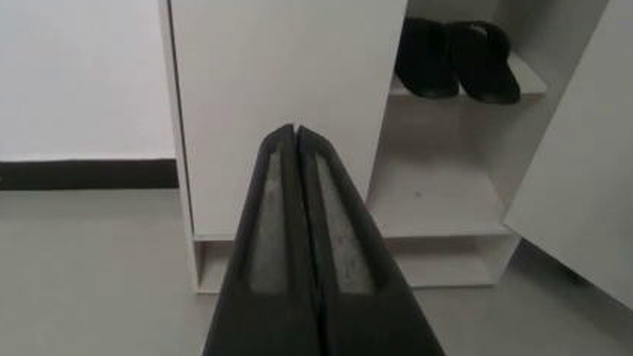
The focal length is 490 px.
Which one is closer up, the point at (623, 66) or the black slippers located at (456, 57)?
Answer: point at (623, 66)
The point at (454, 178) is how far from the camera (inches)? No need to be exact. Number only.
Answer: 33
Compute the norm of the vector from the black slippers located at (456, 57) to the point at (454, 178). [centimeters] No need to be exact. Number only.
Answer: 22
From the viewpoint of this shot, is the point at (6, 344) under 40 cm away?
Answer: No
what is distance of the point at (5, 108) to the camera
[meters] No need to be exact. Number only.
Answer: 0.79
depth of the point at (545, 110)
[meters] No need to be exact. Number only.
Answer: 0.69
